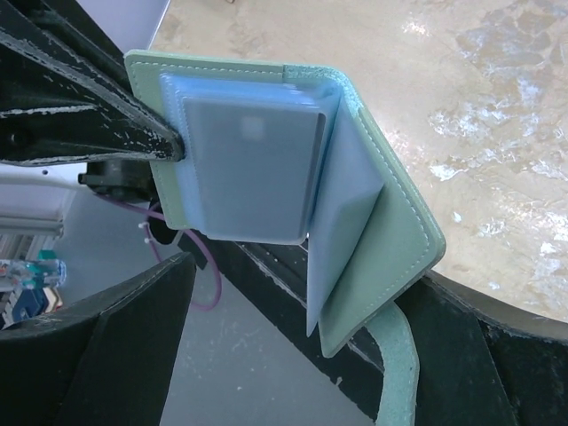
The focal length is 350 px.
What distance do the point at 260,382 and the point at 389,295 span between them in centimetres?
37.9

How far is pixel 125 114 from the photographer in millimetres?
137

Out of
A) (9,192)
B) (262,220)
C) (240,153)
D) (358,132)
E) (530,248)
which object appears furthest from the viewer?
(9,192)

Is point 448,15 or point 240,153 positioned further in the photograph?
point 448,15

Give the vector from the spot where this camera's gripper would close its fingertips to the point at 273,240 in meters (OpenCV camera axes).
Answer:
(-0.008, -0.006, 0.038)

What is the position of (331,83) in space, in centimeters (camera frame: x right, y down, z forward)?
(1.5, -5.1, 13.1)

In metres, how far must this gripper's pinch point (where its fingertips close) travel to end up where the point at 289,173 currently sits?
0.04

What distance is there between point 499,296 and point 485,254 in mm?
40

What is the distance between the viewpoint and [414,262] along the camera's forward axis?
0.09m

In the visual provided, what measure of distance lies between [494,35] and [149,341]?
0.40m

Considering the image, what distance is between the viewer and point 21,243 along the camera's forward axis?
841 mm

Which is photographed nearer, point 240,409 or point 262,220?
point 262,220

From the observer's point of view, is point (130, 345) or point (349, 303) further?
point (349, 303)

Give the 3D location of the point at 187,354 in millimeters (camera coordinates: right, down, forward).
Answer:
(-147, 194, 495)

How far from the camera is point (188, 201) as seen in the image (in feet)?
0.57

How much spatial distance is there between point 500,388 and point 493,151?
31.6 cm

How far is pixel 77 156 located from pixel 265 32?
408 mm

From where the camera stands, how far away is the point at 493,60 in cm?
33.3

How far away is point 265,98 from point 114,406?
0.347 ft

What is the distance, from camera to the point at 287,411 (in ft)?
1.34

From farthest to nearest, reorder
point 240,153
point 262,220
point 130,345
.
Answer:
point 262,220 → point 240,153 → point 130,345

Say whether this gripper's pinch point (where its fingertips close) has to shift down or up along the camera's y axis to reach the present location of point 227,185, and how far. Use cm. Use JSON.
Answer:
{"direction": "up", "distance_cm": 3.3}

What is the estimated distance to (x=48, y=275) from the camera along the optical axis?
0.66 meters

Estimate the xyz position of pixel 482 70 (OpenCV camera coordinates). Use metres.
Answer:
(0.187, -0.145, 0.338)

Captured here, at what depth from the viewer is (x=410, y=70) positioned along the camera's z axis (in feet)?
1.23

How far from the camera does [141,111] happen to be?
136 mm

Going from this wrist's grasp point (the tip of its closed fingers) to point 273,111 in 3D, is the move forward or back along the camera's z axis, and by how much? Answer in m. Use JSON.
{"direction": "back", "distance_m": 0.019}
